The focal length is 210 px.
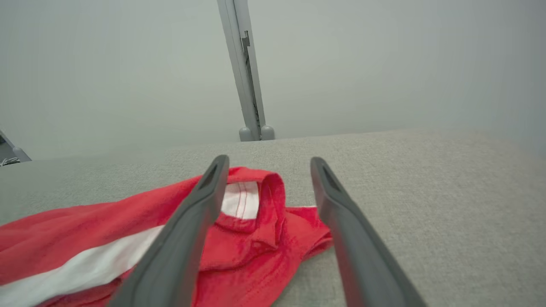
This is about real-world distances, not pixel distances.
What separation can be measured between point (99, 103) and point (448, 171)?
863 mm

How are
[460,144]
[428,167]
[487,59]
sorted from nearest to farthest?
1. [428,167]
2. [460,144]
3. [487,59]

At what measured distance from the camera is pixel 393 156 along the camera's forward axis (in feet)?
0.896

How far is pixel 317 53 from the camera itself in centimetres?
50.7

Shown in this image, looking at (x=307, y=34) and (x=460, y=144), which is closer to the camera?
(x=460, y=144)

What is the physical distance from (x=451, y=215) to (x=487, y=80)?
535 mm

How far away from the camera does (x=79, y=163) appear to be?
377 mm

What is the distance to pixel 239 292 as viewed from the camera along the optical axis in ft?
0.463

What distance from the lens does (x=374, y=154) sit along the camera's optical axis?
0.924 feet

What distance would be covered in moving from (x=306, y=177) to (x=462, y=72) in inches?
21.12

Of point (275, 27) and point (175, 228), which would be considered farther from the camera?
point (275, 27)

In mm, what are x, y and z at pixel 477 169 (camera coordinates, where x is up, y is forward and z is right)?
(-22, 235, 242)

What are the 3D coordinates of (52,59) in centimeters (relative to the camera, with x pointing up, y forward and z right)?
(26.2, 56.4, -63.2)

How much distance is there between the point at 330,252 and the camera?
174mm

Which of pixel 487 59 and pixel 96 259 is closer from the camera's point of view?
pixel 96 259

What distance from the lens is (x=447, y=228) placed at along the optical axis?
0.179m

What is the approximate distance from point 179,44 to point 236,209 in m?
0.518

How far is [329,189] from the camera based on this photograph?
0.083 meters

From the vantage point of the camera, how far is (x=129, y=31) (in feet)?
1.676

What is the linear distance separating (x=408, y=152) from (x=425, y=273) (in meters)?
0.170

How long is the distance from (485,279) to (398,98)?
500 millimetres

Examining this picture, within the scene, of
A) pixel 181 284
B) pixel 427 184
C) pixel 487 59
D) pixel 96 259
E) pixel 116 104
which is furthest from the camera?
pixel 116 104

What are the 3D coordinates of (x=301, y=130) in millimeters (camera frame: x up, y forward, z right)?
(63, 635, 90)
